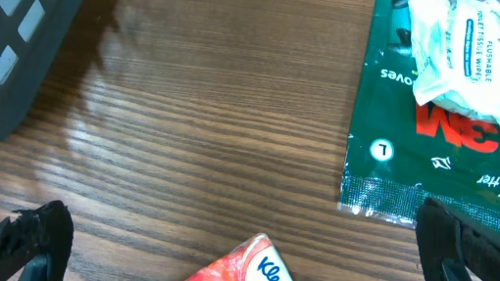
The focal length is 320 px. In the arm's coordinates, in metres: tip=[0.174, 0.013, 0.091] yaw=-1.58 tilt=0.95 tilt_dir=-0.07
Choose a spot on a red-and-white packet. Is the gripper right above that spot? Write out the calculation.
Red-and-white packet: pixel (254, 262)
Spot straight below the gripper: (234, 245)
Gap right in the picture ~ 0.011 m
Gap up in the picture ~ -0.009 m
Picture right, in the arm's axes = (cos(yaw), sin(yaw)) = (cos(-1.58), sin(-1.58)) = (-0.009, -1.000)
Picture up, in the arm's axes = (-sin(yaw), cos(yaw)) = (1.000, -0.009)
Move = gap right * picture right + gap up * picture up = 0.011 * (-0.009, -1.000) + (-0.009) * (1.000, -0.009) = (-0.009, -0.011) m
Target = tip + move = (0.174, 0.013) + (-0.009, -0.011) = (0.165, 0.002) m
Distance to move = sqrt((-0.009)**2 + (-0.011)**2) = 0.014 m
Lined up (within 0.02 m)? 0.014 < 0.02, so yes
